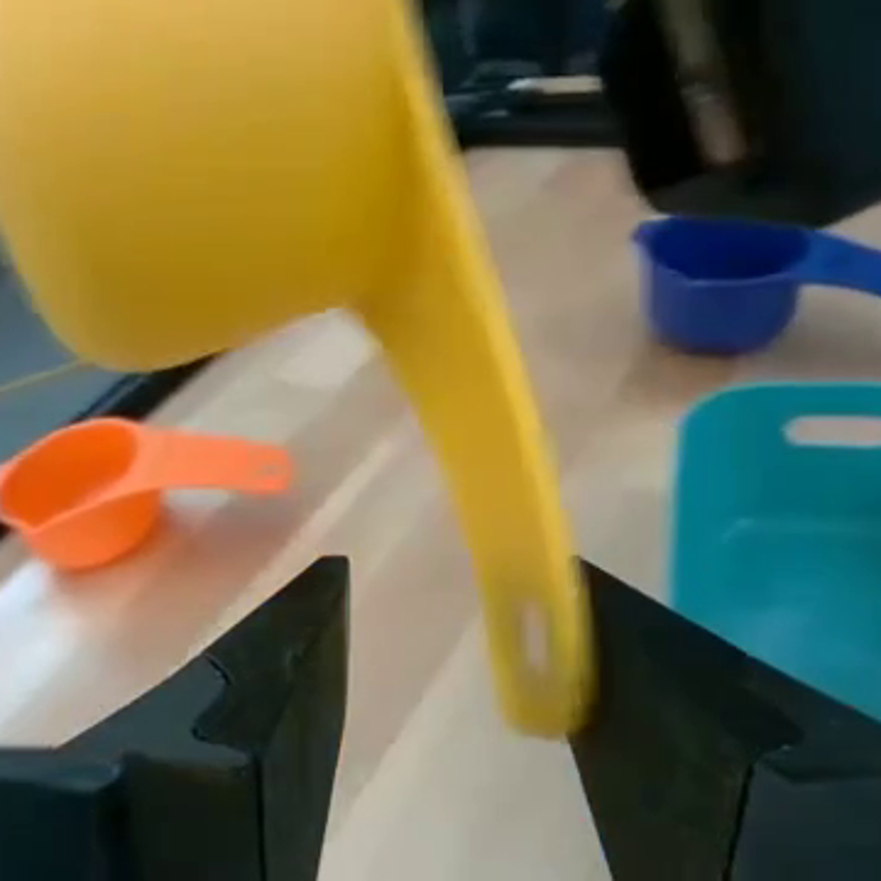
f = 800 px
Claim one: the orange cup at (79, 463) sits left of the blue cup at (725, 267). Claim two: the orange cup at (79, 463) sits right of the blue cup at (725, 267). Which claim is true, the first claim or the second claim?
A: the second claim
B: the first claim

B

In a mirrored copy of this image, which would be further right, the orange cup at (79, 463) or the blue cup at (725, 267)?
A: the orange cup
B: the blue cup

A

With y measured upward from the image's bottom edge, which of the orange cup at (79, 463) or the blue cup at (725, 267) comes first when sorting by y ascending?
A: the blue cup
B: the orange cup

B

